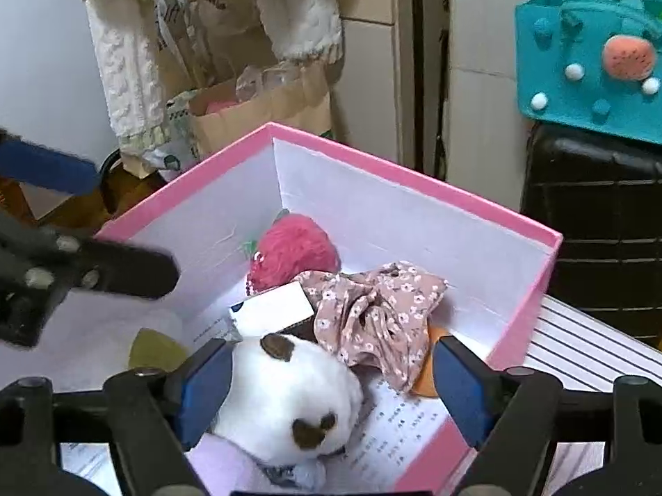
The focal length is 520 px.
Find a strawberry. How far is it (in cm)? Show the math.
Location: (293, 249)
Endpoints: (252, 258), (329, 237)
Size in the image = √((329 − 252)² + (258 − 237)²) = 80 px
True size ≈ 5.3 cm
Depth = focal length × true size ÷ size in the image = 520 × 5.3 ÷ 80 = 34.5 cm
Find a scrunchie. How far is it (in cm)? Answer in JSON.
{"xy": [372, 307], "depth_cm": 26.2}
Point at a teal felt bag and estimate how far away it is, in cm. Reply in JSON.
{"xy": [610, 64], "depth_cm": 62.5}
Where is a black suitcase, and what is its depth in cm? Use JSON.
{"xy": [623, 230], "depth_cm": 75.3}
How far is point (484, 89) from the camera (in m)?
0.975
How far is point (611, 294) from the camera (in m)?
0.832
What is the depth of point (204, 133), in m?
1.061
